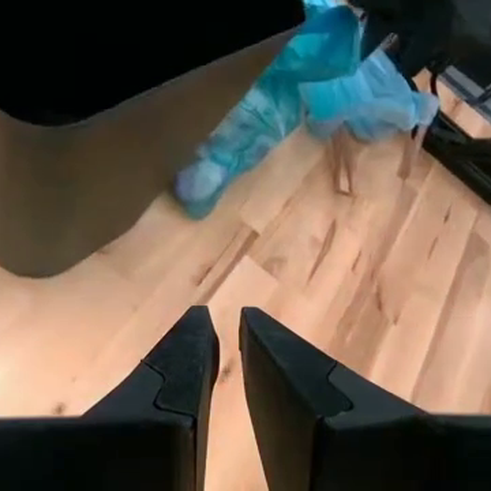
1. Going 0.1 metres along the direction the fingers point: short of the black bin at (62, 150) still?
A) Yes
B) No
B) No
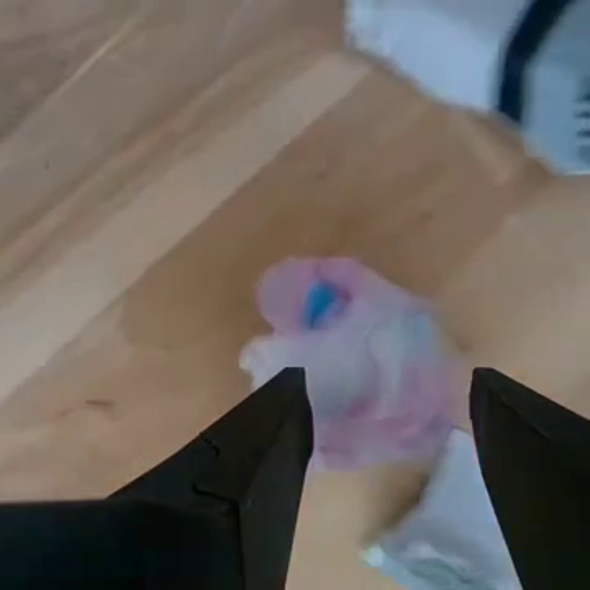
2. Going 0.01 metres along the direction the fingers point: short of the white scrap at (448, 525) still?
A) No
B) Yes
B) Yes
